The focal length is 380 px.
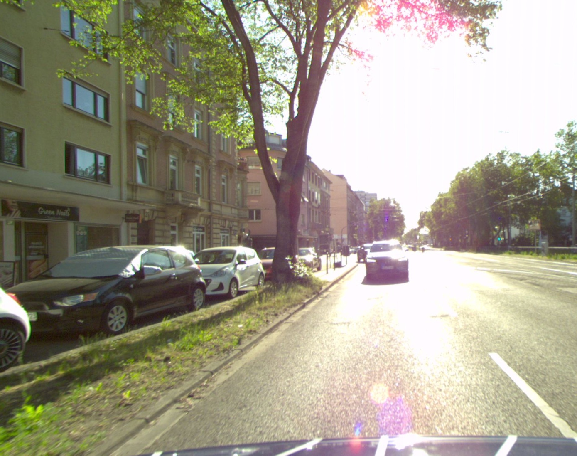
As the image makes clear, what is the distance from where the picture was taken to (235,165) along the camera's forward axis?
105 ft

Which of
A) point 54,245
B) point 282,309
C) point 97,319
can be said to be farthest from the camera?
point 54,245

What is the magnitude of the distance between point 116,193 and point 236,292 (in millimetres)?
10798

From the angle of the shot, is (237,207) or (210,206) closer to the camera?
(210,206)

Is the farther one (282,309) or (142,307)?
(282,309)

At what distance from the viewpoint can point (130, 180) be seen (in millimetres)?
20870

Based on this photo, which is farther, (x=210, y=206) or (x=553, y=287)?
(x=210, y=206)

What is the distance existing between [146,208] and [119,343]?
13.2m

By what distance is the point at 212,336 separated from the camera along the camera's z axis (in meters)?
7.08

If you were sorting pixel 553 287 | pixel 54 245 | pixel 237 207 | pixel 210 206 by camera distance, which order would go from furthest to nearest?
pixel 237 207 > pixel 210 206 > pixel 54 245 > pixel 553 287

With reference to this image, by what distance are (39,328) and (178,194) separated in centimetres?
1717

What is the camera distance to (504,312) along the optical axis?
280 inches

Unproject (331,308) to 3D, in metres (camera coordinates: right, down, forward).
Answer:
(1.20, 2.11, 9.88)

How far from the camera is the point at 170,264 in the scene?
8.96 meters

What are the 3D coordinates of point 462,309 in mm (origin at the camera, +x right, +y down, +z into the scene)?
(3876, 1822, 7711)

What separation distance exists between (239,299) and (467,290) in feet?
22.4

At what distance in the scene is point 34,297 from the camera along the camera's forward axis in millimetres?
6841

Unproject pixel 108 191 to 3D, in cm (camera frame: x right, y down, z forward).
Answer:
(-750, -156, 1948)

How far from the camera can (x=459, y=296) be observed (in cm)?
950

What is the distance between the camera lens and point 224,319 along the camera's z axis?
8537 mm

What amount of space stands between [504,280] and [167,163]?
19.0 metres

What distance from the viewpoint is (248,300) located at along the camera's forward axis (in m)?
10.7

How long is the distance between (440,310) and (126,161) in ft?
56.7
